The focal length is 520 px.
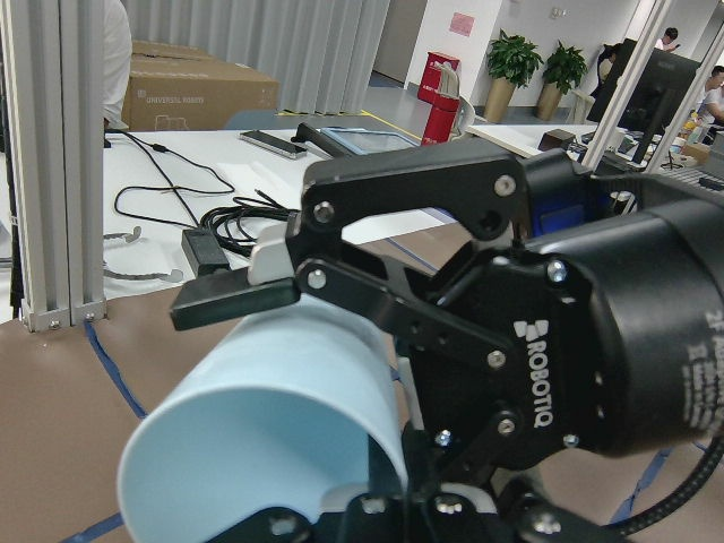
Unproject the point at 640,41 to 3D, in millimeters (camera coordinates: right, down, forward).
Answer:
(609, -513, 1153)

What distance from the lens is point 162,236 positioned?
833 mm

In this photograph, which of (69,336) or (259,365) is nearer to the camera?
(259,365)

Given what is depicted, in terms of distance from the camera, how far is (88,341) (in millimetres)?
491

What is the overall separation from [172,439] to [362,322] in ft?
0.217

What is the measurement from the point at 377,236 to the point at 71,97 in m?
0.672

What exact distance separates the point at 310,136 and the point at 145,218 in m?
0.632

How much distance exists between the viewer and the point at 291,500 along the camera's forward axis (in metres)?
0.167

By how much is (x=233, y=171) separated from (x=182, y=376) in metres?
0.714

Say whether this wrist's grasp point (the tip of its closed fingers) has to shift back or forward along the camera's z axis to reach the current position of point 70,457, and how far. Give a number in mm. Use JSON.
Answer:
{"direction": "forward", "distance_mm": 230}

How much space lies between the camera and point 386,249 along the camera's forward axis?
81.9 cm

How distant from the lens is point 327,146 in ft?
4.493

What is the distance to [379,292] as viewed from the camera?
0.466 feet

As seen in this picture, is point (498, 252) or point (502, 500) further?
point (502, 500)

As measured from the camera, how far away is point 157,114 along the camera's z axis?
269.3cm

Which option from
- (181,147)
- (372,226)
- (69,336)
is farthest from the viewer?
(181,147)

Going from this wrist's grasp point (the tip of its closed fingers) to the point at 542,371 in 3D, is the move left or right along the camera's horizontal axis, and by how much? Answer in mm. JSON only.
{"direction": "right", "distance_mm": 41}

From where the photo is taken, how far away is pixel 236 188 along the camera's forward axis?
1055 mm

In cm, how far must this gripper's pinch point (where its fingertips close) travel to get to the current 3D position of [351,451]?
2.0

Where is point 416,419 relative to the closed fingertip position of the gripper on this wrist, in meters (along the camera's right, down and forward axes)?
(0.004, -0.012, 0.003)

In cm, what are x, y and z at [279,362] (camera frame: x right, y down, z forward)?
(-2.0, 2.1, 12.5)

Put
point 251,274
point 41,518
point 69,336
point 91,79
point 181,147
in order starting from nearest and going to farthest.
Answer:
point 251,274 → point 41,518 → point 91,79 → point 69,336 → point 181,147

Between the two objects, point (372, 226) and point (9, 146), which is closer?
point (9, 146)

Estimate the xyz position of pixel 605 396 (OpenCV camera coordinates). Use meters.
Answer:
(0.065, 0.033, 0.142)

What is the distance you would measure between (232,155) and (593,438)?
1.157 meters

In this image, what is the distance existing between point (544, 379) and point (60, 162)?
408mm

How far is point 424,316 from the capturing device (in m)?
0.143
